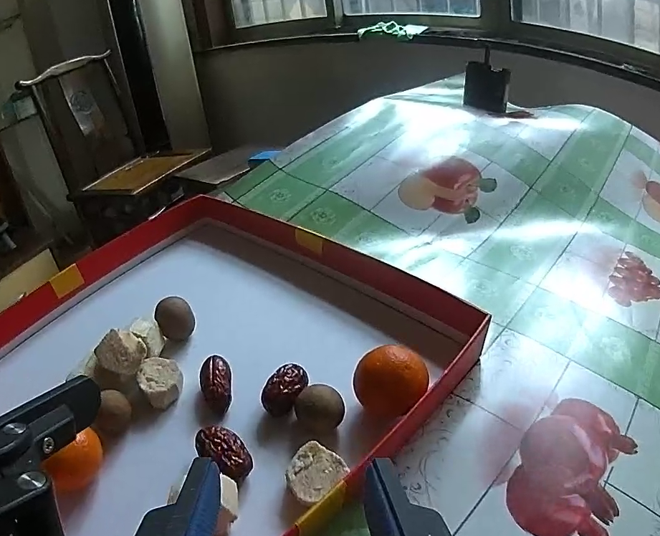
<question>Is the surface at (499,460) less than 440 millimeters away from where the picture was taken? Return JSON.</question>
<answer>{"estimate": true}</answer>
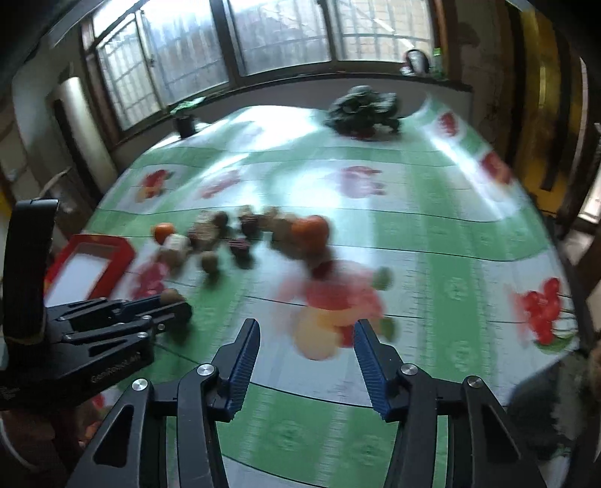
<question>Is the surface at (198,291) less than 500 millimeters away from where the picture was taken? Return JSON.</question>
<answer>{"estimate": true}</answer>
